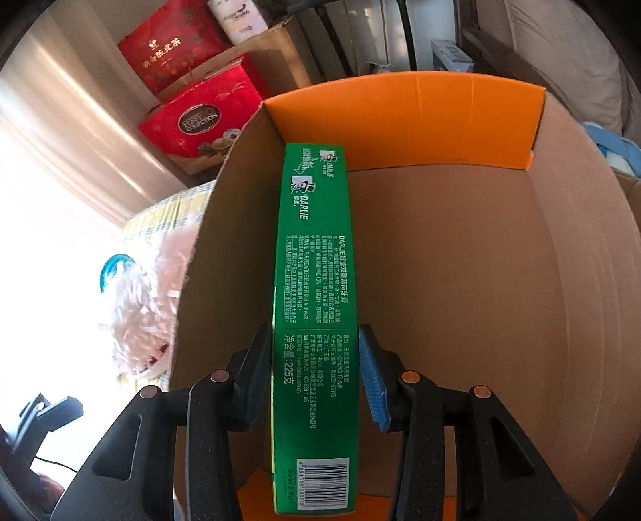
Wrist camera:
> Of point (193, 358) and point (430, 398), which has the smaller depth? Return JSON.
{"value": "point (430, 398)"}
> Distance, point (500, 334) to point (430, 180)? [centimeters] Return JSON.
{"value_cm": 13.9}
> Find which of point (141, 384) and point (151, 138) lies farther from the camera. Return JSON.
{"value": "point (151, 138)"}
